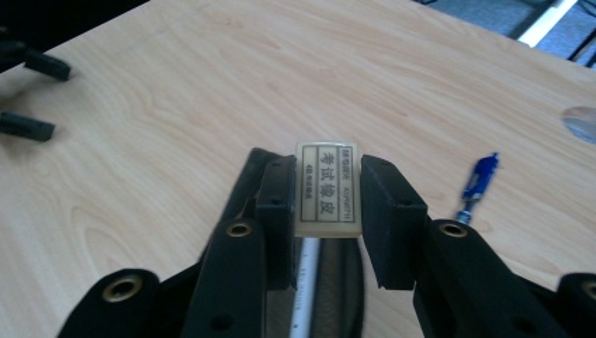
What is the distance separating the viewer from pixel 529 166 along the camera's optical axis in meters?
0.272

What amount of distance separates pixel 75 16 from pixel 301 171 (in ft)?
1.811

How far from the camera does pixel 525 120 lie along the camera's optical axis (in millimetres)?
301

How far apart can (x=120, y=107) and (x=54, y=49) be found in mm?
167

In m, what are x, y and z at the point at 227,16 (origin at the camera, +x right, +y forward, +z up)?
(-0.098, 0.424, 0.212)

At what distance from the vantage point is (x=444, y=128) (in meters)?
0.299

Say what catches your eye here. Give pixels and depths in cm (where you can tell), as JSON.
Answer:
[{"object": "black pencil case", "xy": [338, 282]}, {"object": "blue pen", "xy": [478, 182], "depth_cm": 25.6}]

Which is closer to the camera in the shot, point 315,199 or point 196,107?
point 315,199

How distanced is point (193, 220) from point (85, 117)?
188 millimetres

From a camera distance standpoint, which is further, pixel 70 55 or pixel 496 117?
pixel 70 55

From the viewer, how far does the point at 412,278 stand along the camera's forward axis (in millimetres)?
78

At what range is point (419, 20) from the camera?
1.310ft

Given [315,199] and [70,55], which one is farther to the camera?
[70,55]

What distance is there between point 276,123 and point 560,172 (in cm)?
26.2

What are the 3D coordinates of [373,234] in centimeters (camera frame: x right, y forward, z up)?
(2.2, 8.7, -1.9)

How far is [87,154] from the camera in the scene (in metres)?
0.301

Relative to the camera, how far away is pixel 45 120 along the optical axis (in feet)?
1.079

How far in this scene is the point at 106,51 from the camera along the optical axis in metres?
0.392
